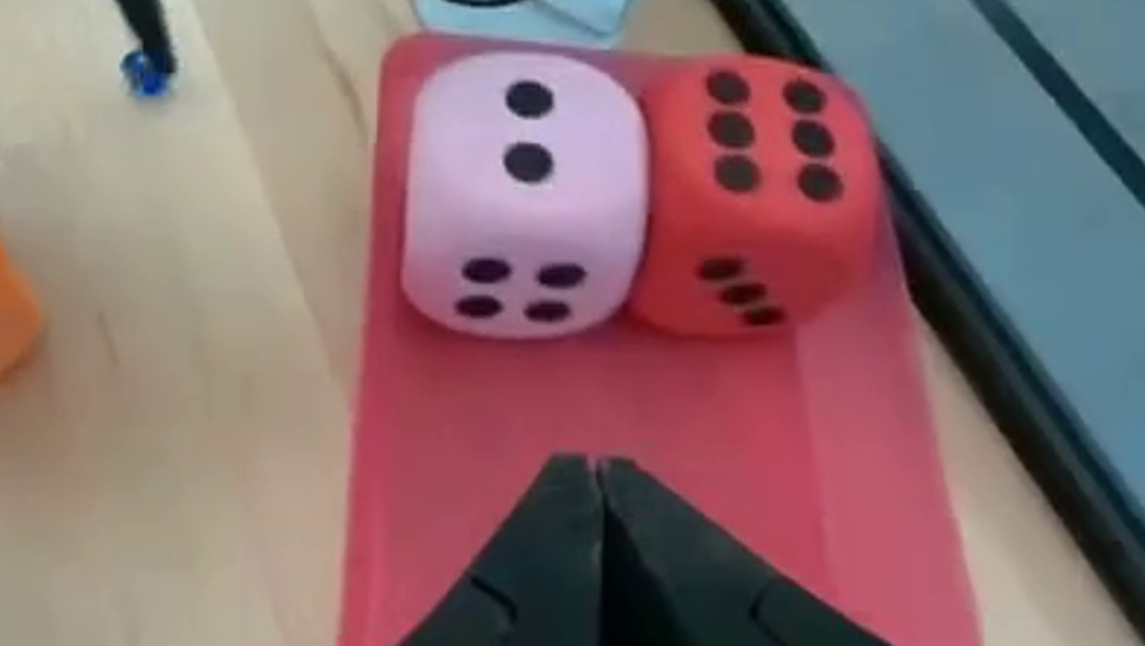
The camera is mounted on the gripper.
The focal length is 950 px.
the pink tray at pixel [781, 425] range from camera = 36.9cm
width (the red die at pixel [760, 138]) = 7.8cm
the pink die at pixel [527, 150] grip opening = 7.9cm
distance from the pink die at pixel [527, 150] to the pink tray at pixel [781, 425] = 14.9cm
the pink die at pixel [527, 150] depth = 31.2cm
